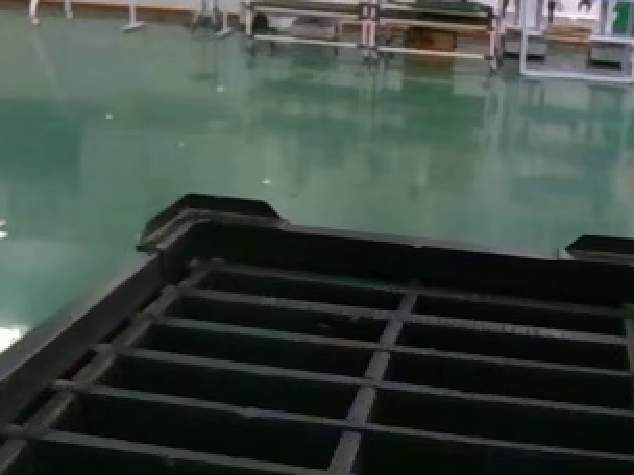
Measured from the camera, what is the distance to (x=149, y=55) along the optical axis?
5.549 metres

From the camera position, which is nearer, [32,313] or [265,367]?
[265,367]

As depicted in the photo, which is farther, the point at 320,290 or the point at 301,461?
the point at 320,290

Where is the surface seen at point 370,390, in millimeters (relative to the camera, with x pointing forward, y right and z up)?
(418, 28, -77)

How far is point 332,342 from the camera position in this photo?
464mm

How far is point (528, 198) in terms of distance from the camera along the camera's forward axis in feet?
10.367

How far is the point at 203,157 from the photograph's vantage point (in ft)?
11.694

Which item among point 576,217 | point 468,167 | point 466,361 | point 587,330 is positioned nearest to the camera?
point 466,361

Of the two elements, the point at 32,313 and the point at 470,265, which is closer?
the point at 470,265

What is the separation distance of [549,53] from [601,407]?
216.76 inches

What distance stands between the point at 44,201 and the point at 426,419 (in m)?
2.874

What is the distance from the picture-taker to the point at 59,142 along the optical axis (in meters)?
3.739

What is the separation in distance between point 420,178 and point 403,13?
2600mm

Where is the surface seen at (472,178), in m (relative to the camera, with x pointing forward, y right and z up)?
(3.366, 0.651, 0.248)

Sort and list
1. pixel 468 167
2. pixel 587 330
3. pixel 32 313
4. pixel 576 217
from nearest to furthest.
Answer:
pixel 587 330
pixel 32 313
pixel 576 217
pixel 468 167

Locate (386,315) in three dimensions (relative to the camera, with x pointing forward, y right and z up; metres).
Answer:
(0.496, 0.043, -0.047)

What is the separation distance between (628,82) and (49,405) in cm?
543.5

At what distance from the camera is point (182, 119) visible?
4.104 metres

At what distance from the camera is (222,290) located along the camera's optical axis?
55.8cm

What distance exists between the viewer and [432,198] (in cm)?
312.9

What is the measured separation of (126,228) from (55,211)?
0.304 meters

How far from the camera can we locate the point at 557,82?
17.368 feet

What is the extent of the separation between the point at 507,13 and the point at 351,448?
5589 mm
